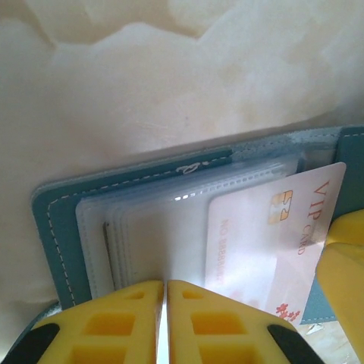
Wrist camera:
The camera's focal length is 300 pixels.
hmm, the white VIP card at (x=264, y=235)... left of my hand or right?
right
To line the tool tip up with the white VIP card at (x=264, y=235), do you move up or down in the image?
up
Along the gripper's forward direction, how far do the fingertips have left to the white VIP card at (x=264, y=235)? Report lengths in millimeters. Number only.
14
